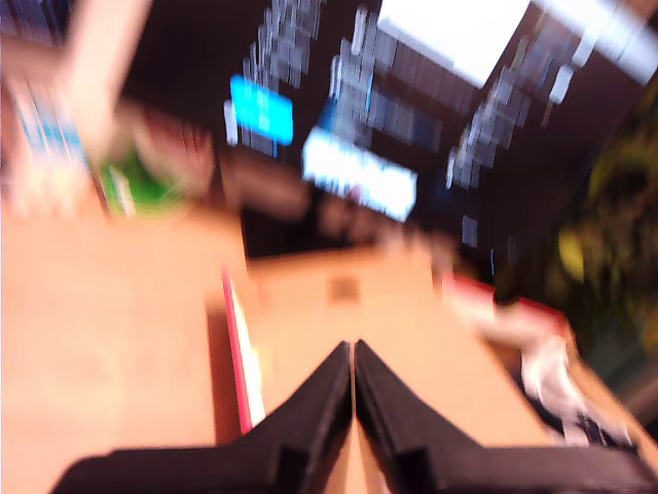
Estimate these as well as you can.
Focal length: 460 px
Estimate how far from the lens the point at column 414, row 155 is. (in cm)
53.2
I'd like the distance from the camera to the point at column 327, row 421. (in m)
0.088
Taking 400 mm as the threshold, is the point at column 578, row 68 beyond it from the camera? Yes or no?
yes
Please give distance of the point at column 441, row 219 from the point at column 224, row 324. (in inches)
12.3
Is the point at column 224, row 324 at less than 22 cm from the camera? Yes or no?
no
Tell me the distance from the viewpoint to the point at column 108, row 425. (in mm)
290
